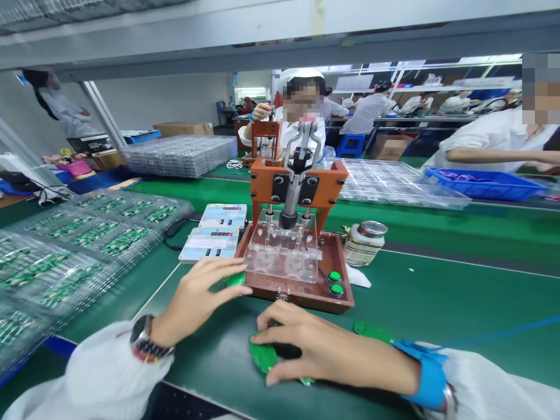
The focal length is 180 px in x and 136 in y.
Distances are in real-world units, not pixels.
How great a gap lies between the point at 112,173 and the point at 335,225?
1.073 metres

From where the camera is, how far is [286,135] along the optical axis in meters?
1.094

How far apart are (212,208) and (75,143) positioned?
2.863ft

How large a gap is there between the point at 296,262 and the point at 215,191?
631 millimetres

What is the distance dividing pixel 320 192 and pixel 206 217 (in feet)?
1.089

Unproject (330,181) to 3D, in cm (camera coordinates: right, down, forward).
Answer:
(6.2, -4.8, 24.7)

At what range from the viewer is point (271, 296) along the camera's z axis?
0.955 ft

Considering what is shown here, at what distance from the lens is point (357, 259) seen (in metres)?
0.402

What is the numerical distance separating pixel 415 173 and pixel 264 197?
3.083 feet

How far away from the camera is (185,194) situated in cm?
85.9

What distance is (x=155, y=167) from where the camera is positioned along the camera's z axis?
2.497 feet

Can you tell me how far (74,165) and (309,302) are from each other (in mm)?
1152

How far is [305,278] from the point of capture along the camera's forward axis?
0.293m

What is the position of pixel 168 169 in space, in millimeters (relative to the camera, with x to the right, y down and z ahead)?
(-506, -248, 752)

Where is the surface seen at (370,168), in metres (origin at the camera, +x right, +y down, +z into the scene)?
(0.429, -0.270, 0.977)

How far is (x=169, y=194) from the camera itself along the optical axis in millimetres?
867

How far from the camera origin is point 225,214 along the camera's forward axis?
0.486 metres

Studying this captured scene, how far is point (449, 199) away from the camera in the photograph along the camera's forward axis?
25.77 inches
